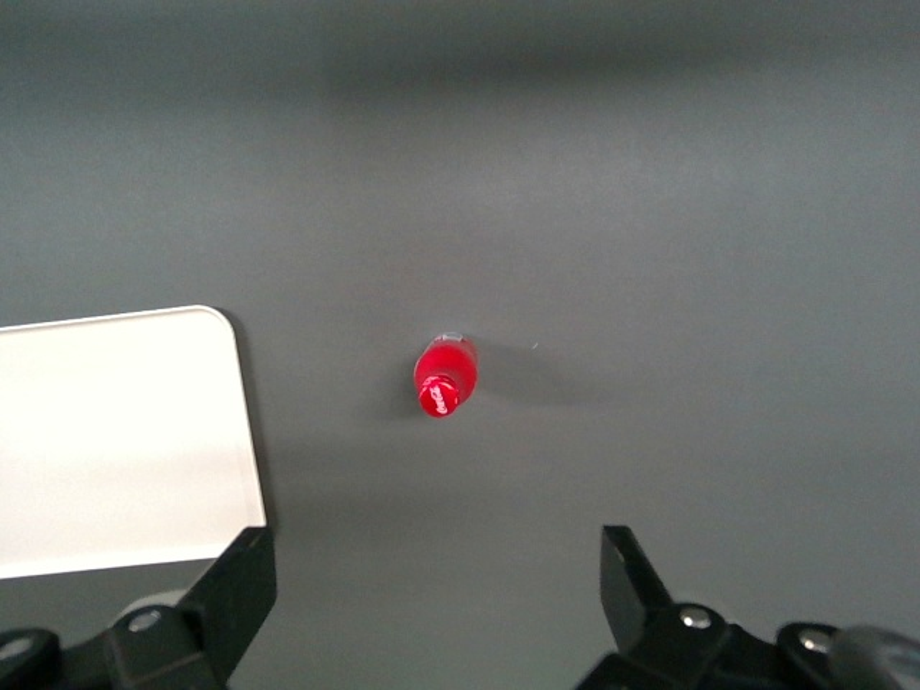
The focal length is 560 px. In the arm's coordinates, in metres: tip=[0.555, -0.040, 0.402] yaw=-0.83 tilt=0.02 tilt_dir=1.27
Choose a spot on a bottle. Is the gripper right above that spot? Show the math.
Bottle: pixel (446, 367)
Spot straight below the gripper: (458, 380)
Offset right in the image ≈ -0.009 m
Offset up in the image ≈ 0.008 m
Image right, in the arm's axes = (cos(yaw), sin(yaw)) = (cos(-0.83), sin(-0.83)) = (0.675, -0.738)
Image up, in the arm's axes = (-sin(yaw), cos(yaw)) = (0.738, 0.675)
Move = offset right * image right + offset up * image up = -0.009 * (0.675, -0.738) + 0.008 * (0.738, 0.675) = (0.000, 0.012) m
New position = tip + move = (0.555, -0.040) + (0.000, 0.012) = (0.555, -0.028) m
Distance to move = sqrt(0.000^2 + 0.012^2) = 0.012 m
Lined up (within 0.02 m)? 0.012 < 0.02, so yes
